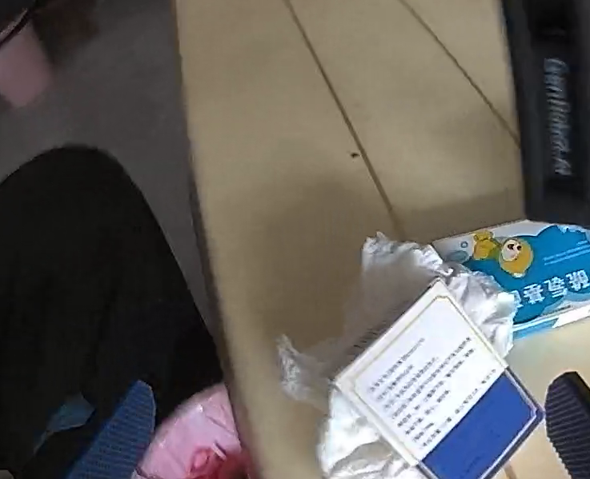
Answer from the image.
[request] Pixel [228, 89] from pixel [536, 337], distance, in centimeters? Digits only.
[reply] 30.8
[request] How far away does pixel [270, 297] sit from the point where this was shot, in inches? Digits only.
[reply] 11.3
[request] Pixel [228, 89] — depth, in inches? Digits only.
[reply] 15.8
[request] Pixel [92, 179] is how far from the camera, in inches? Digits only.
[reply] 16.1
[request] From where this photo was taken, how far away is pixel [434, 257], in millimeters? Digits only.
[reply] 225
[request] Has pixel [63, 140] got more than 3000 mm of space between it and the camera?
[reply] no
